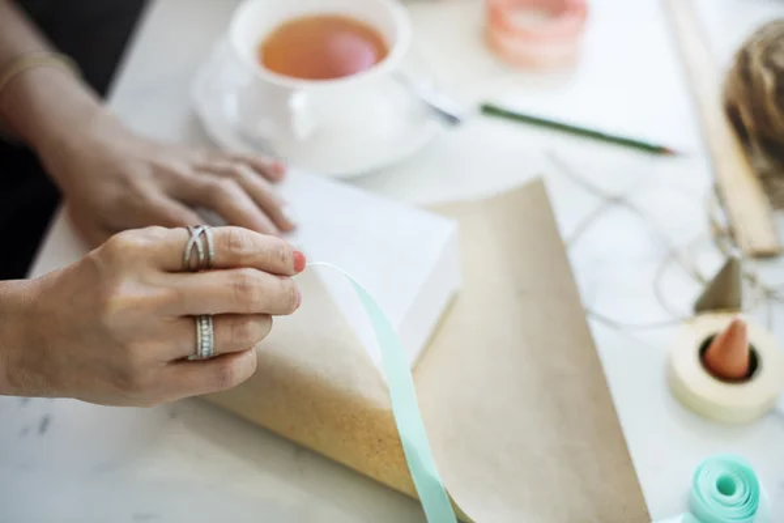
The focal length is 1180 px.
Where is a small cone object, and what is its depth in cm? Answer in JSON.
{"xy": [729, 352], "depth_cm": 59.8}
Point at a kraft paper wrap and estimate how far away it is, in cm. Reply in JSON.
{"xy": [467, 382], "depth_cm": 60.6}
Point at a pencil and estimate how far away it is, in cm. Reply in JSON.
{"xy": [575, 130], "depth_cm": 74.1}
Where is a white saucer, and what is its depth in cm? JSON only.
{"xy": [335, 165], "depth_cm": 70.6}
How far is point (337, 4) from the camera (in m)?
0.745
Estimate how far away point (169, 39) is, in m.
0.837
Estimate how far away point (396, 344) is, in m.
0.578
